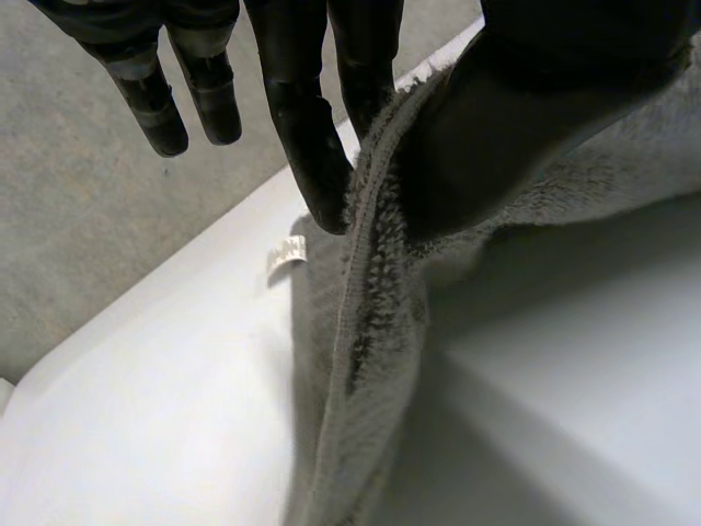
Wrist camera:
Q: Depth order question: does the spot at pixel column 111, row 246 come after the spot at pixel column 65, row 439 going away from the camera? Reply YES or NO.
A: YES
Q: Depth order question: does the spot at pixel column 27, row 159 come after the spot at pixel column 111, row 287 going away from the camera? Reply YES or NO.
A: NO
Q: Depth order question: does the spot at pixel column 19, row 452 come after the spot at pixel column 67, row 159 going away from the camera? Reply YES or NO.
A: NO
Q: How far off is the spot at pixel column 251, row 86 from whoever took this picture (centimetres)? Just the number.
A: 64.4
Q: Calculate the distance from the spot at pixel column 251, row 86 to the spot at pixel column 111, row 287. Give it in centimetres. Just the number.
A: 36.8
